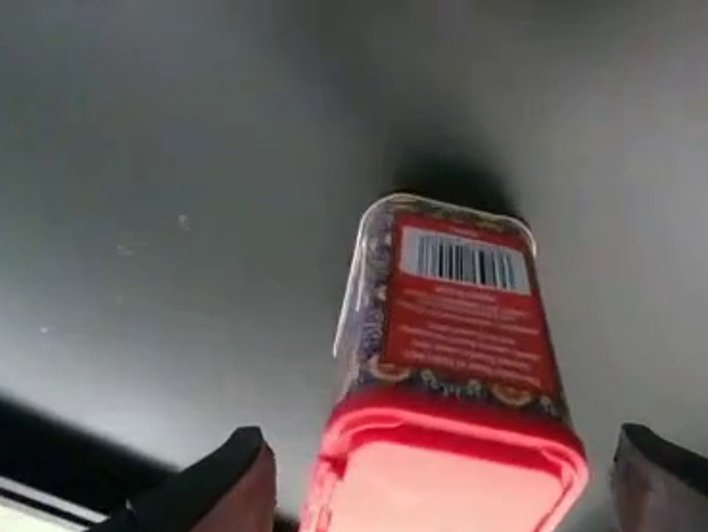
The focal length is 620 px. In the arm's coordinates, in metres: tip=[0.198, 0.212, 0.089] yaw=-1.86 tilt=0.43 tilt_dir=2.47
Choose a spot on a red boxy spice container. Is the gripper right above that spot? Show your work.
Red boxy spice container: pixel (440, 415)
Where the gripper would land: (441, 457)
Gap right in the image ≈ -0.001 m
Gap up in the image ≈ 0.007 m
Image right, in the arm's axes = (cos(yaw), sin(yaw)) = (cos(-1.86), sin(-1.86)) = (-0.285, -0.958)
Image up, in the arm's axes = (-sin(yaw), cos(yaw)) = (0.958, -0.285)
Move = gap right × image right + gap up × image up = -0.001 × (-0.285, -0.958) + 0.007 × (0.958, -0.285) = (0.007, -0.001) m
New position = tip + move = (0.198, 0.212) + (0.007, -0.001) = (0.205, 0.211) m
Distance to move = √(0.007² + (-0.001)²) = 0.007 m
Lined up (within 0.02 m)? 0.007 < 0.02, so yes
